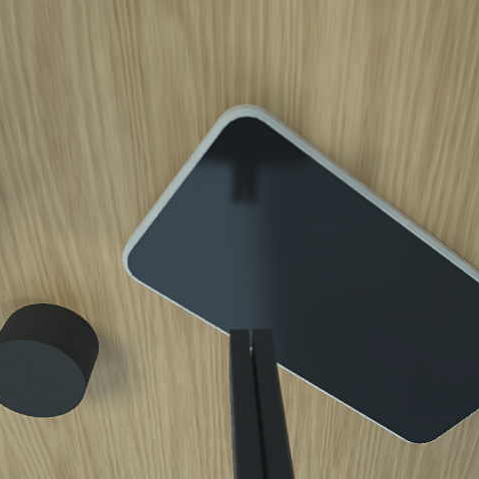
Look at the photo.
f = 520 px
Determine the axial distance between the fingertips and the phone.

4.8cm.

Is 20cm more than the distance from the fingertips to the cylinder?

Yes.

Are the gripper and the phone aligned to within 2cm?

No.

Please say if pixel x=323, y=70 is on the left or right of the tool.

Right.

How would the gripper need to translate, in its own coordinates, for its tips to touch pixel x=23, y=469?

Left: 10.3cm, down: 13.5cm, forward: 5.9cm.

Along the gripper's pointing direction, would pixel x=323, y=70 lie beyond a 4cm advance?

Yes.

